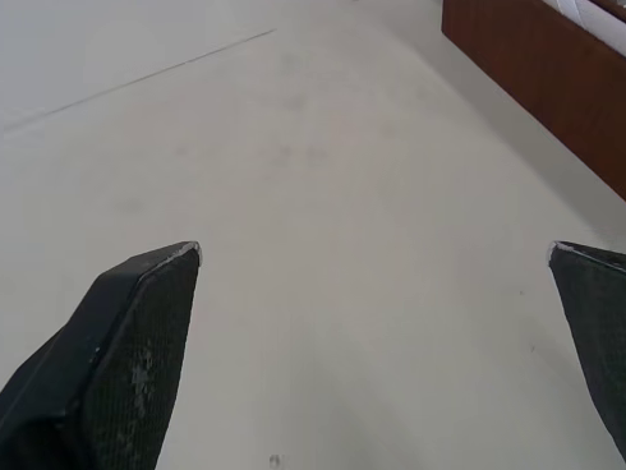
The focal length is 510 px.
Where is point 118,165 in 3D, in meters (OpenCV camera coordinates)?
(-0.094, -0.034, 0.246)

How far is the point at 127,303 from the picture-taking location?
7.0 cm

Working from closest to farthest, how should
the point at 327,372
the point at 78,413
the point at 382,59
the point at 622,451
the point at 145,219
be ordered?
the point at 78,413
the point at 622,451
the point at 327,372
the point at 145,219
the point at 382,59

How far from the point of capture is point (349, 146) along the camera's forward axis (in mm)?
230

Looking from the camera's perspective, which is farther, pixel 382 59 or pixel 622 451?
pixel 382 59

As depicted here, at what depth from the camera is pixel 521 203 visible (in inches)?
7.82

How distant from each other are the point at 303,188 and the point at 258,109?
62mm

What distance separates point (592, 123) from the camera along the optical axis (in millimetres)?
193

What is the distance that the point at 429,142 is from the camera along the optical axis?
225mm

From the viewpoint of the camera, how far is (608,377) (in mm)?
79

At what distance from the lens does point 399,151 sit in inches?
8.82

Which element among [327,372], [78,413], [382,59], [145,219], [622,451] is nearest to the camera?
[78,413]

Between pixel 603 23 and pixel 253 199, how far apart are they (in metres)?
0.150

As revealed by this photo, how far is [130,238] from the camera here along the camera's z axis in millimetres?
216

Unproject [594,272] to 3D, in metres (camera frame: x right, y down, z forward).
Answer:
(0.047, 0.006, 0.083)

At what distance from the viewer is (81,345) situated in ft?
0.208

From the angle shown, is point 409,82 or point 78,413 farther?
point 409,82

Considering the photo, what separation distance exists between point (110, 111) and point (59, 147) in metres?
0.033

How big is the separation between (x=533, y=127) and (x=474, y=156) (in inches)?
1.31

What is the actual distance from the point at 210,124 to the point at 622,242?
0.190 m

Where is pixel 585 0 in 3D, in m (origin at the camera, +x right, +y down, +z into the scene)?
(0.101, -0.087, 0.178)

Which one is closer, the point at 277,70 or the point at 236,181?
the point at 236,181

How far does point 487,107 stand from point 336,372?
0.479 feet
